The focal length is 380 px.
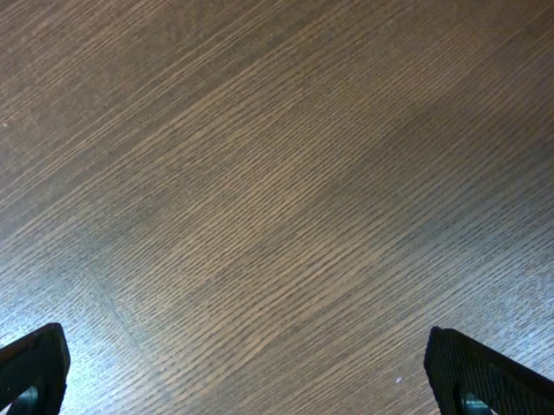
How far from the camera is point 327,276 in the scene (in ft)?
0.71

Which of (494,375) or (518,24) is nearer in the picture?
(494,375)

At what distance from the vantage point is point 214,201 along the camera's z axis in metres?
0.22

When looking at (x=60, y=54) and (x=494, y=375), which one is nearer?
(x=494, y=375)

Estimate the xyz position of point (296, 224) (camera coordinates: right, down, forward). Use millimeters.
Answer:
(11, 10, 219)

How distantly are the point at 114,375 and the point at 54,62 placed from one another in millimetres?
195

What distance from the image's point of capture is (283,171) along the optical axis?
221mm

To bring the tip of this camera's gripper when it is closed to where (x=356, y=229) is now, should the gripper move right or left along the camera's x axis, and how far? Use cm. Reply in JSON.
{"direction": "right", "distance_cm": 5.1}

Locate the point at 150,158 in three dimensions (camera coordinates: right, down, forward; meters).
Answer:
(-0.076, -0.029, 0.221)

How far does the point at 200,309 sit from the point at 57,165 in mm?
124

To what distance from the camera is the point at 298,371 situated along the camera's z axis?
8.45 inches

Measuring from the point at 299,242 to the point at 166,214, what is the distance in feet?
0.26

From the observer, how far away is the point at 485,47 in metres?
0.23

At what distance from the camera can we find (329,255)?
0.716 feet

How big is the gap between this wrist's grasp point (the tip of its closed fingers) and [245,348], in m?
0.13

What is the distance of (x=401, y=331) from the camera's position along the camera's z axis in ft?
0.71

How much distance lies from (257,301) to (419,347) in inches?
3.73

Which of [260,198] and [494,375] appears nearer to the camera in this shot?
[494,375]

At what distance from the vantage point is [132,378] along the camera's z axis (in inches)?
8.44

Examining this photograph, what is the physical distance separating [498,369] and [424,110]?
0.590 ft

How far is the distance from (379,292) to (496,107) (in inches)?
5.00

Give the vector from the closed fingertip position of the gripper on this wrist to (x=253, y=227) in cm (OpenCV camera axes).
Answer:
(-0.9, -2.3, 12.4)

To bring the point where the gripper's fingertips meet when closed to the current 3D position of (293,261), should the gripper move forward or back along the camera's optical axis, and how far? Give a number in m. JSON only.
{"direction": "forward", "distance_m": 0.123}

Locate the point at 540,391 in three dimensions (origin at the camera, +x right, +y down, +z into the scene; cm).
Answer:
(4.4, 3.1, 6.4)

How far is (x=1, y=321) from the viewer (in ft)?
0.71
